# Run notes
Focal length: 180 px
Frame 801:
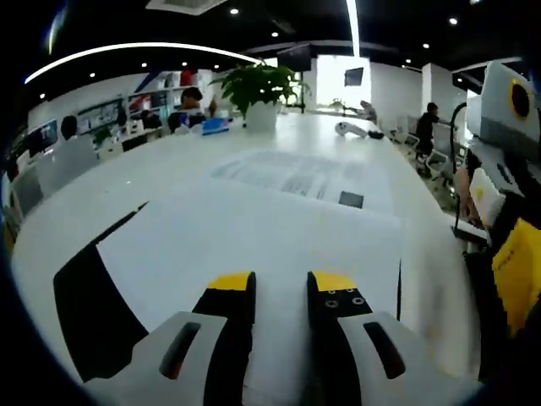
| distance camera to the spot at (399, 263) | 0.116 meters. |
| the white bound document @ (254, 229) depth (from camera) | 0.163 meters. |
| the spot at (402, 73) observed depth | 3.313 meters. |
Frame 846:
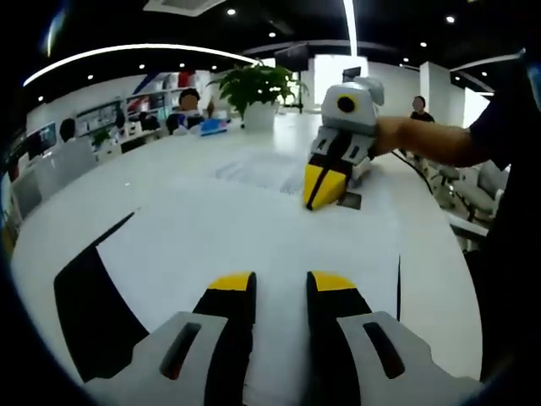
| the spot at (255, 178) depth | 0.251 meters. |
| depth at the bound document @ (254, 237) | 0.155 meters. |
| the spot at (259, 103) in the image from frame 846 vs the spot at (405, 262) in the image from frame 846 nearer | The spot at (405, 262) in the image from frame 846. |
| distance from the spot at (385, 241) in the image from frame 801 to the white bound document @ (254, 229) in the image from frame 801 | 0.122 meters. |
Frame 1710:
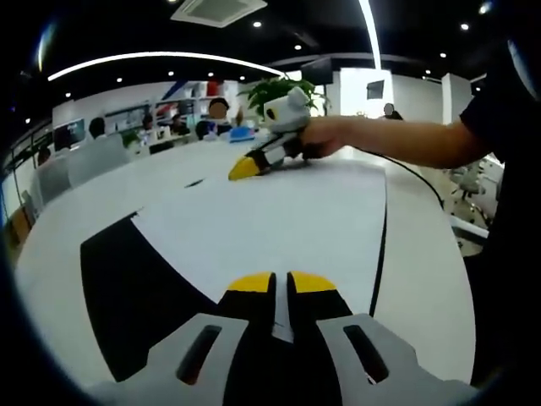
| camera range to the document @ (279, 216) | 0.199 meters. |
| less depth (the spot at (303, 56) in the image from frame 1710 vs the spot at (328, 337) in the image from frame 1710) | The spot at (328, 337) in the image from frame 1710. |
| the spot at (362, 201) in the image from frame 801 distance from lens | 0.192 meters. |
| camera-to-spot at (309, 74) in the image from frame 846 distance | 4.232 meters. |
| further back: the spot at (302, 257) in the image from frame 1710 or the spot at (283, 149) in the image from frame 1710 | The spot at (283, 149) in the image from frame 1710. |
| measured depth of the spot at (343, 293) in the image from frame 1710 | 0.104 meters. |
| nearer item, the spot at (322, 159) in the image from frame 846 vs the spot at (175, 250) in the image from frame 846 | The spot at (175, 250) in the image from frame 846. |
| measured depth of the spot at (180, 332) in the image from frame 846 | 0.044 meters. |
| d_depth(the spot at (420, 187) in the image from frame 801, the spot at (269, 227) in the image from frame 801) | 0.086 meters. |
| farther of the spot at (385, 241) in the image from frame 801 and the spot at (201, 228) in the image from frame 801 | The spot at (201, 228) in the image from frame 801. |
